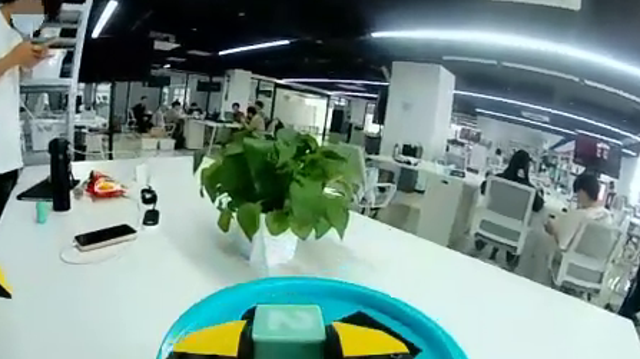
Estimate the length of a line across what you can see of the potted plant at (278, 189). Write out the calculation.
Real size ≈ 28.1 cm
Endpoints: (230, 143), (325, 234)
Apparent size = √((325 − 230)² + (234 − 143)²) = 132 px
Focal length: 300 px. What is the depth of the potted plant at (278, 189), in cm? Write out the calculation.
Distance from the camera = focal length × real size ÷ apparent size = 300 × 28.1 ÷ 132 = 63.9 cm
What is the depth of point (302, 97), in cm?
580.1
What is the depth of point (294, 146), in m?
0.60
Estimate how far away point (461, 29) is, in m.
2.89
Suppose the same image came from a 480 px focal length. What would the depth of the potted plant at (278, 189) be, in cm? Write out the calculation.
Distance from the camera = focal length × real size ÷ apparent size = 480 × 28.1 ÷ 132 = 102.2 cm
